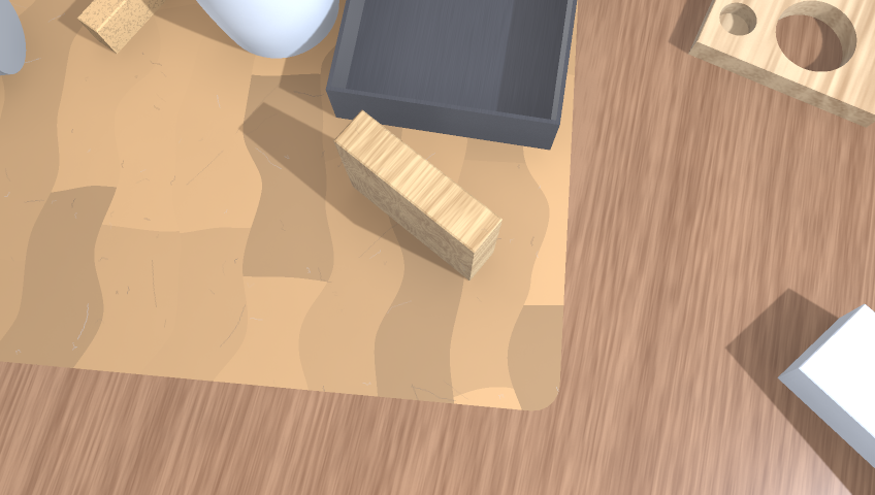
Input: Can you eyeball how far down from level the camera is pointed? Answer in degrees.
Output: 76°
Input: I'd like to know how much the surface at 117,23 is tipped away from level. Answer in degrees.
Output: 90°
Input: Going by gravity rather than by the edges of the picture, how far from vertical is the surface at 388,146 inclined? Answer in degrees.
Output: 90°
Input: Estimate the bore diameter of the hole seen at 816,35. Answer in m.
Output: 0.05 meters
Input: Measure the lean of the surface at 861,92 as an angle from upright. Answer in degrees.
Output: 90°
